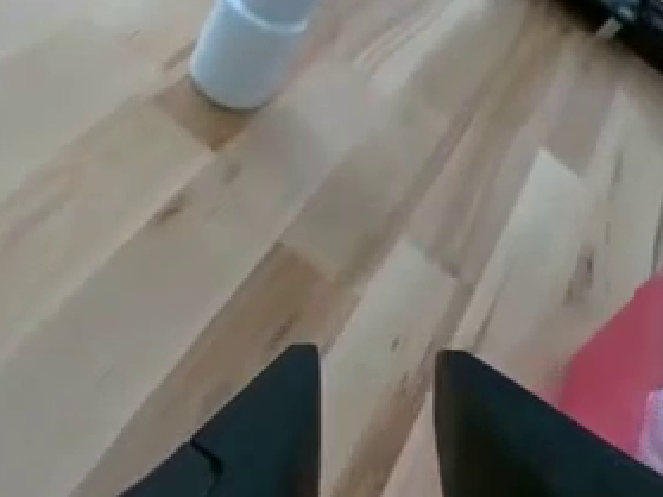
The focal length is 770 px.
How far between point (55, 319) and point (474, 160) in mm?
250

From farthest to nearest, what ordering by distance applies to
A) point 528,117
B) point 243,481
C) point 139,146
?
point 528,117
point 139,146
point 243,481

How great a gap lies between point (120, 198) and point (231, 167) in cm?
5.7

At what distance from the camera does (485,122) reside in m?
0.455

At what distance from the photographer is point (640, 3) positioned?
60.8cm

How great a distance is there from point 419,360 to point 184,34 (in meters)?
0.193

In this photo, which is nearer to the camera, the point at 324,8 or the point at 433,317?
the point at 433,317

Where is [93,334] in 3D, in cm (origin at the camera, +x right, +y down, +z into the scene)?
(-8.2, 3.0, 26.4)

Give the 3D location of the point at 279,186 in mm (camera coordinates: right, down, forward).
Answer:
(-24, -28, 346)

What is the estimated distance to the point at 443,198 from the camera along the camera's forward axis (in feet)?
1.299

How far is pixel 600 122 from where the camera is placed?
1.706 feet

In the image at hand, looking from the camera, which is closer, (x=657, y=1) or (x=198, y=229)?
(x=198, y=229)

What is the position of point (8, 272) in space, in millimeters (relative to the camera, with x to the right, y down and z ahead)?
(-111, 8, 262)

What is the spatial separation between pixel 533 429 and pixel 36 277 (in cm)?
22.3

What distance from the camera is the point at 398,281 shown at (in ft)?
1.135

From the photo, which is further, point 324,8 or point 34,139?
point 324,8

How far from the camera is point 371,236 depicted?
0.355m

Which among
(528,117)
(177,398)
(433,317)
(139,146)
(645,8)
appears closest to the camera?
(177,398)

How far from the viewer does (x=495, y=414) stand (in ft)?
0.274

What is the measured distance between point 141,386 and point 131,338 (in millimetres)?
18

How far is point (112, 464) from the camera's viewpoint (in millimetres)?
241

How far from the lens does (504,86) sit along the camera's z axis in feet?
1.607

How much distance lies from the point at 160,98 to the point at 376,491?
0.629 ft
